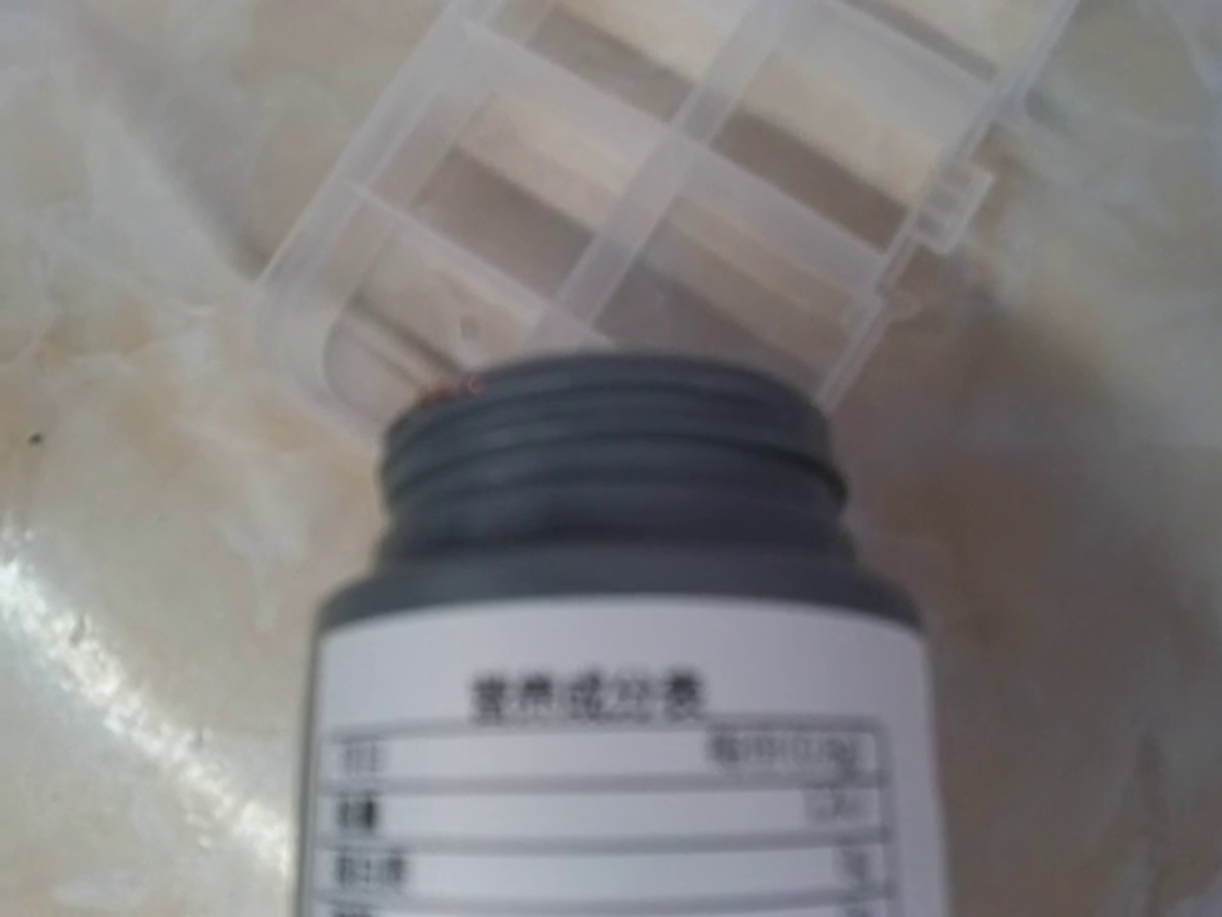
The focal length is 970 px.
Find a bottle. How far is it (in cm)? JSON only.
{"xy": [621, 686], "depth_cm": 5.4}
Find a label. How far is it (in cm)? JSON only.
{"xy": [634, 755], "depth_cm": 5.3}
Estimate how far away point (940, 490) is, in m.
0.123
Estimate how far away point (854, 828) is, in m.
0.057
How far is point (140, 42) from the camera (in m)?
0.142
